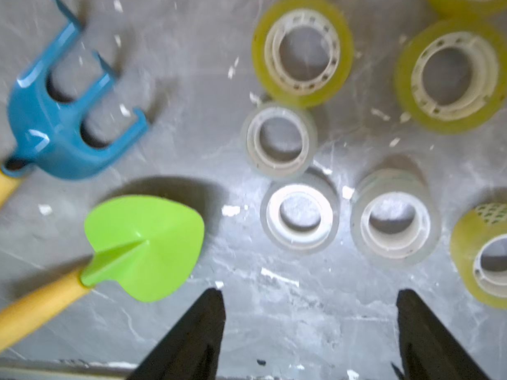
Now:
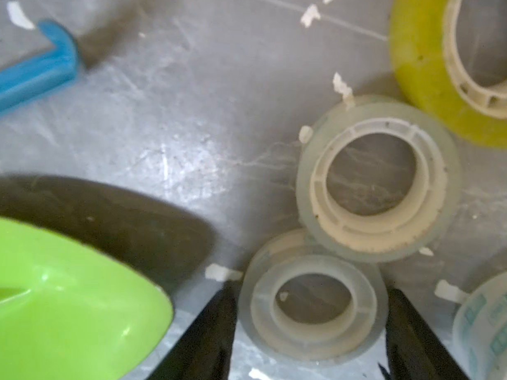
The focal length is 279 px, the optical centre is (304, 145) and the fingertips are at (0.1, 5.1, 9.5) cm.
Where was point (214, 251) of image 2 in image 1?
[223, 198]
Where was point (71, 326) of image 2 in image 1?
[167, 251]
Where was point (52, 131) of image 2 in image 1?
[143, 155]
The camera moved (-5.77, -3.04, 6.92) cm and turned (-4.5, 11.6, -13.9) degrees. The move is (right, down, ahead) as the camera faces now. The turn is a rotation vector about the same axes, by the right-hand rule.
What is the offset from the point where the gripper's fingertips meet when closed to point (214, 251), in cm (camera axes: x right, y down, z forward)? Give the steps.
In image 1: (223, 198)
Lens distortion: small
Without the rotation = (223, 198) rotated by (4.5, -11.6, 13.9) degrees = (150, 150)
Disparity in y = 150 - 251 = -101 px
Pixels from centre = 150 - 145 = 5 px
Depth = (focal length · move down - pixels from centre · move ahead) / disparity = (279 · (-3.04) - 5 · 6.92) / (-101) = (-848.16 - 34.6) / (-101) = -882.76 / (-101) = 8.7 cm
Right of the camera ≈ -2.8 cm
Down from the camera ≈ 3.1 cm
Offset = (right, down, depth) - fingertips = (-2.8, 3.1, 8.7) - (0.1, 5.1, 9.5) = (-2.9, -2.0, -0.8) cm
Between the fingers? no
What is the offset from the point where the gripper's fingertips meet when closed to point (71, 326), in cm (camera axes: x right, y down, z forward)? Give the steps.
In image 1: (167, 251)
Lens distortion: small
Without the rotation = (167, 251) rotated by (4.5, -11.6, 13.9) degrees = (70, 193)
Disparity in y = 193 - 326 = -133 px
Pixels from centre = 193 - 145 = 48 px
Depth = (focal length · move down - pixels from centre · move ahead) / disparity = (279 · (-3.04) - 48 · 6.92) / (-133) = (-848.16 - 332.16) / (-133) = -1180.32 / (-133) = 8.9 cm
Right of the camera ≈ -7.5 cm
Down from the camera ≈ 5.4 cm
Offset = (right, down, depth) - fingertips = (-7.5, 5.4, 8.9) - (0.1, 5.1, 9.5) = (-7.6, 0.3, -0.6) cm
Between the fingers? no
